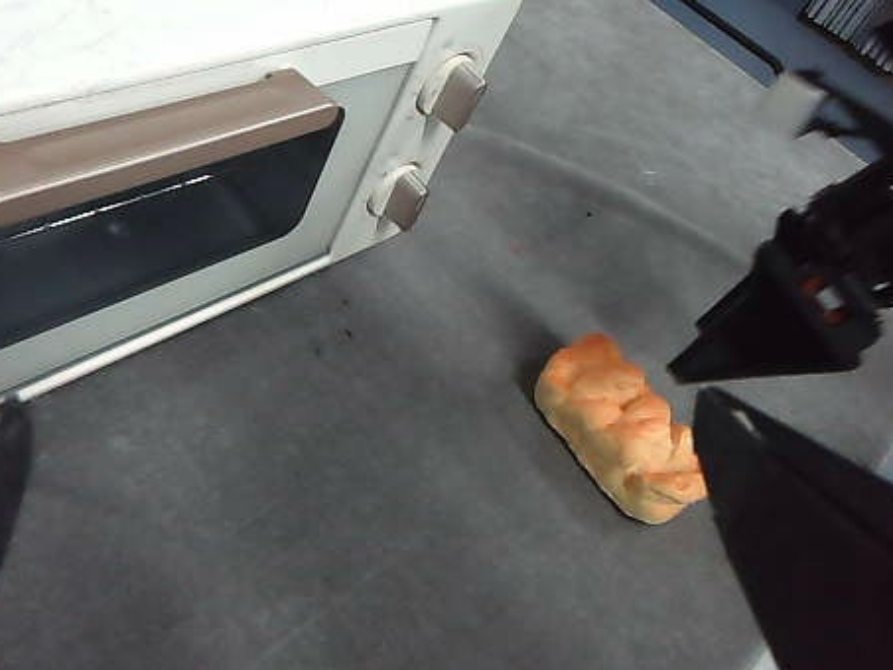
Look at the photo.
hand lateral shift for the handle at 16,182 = 0.100 metres to the left.
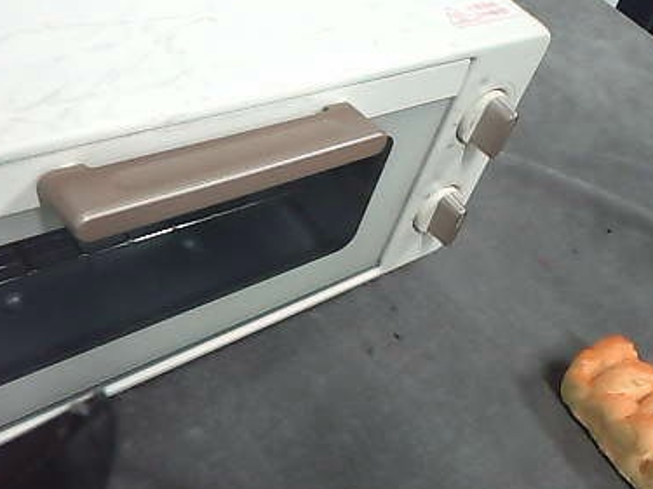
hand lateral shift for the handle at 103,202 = 0.101 metres to the left.
